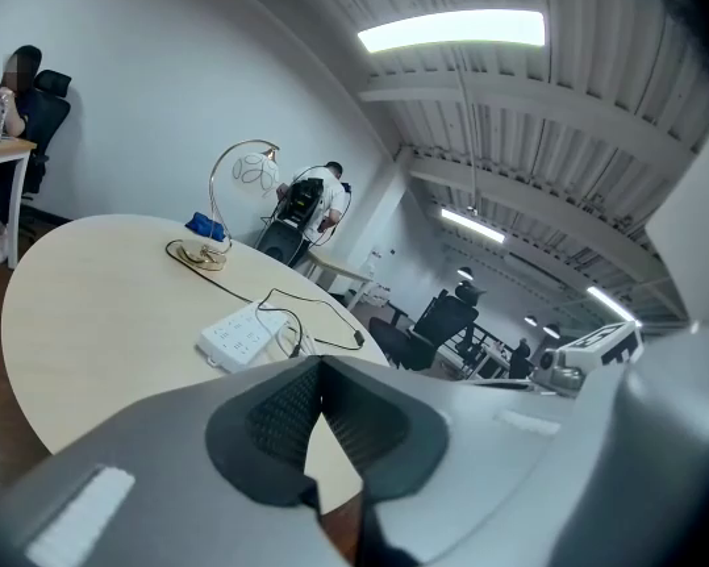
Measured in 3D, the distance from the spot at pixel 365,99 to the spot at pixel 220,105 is 5.5 ft.
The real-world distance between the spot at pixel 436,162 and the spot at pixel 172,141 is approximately 11.4 ft.
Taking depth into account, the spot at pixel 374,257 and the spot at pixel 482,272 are 10.2 ft apart.
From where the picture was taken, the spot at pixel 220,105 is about 3.3 ft away.
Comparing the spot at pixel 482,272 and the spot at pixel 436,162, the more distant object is the spot at pixel 482,272.
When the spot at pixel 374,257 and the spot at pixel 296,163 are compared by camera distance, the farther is the spot at pixel 374,257.
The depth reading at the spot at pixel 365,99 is 6.0 ft.
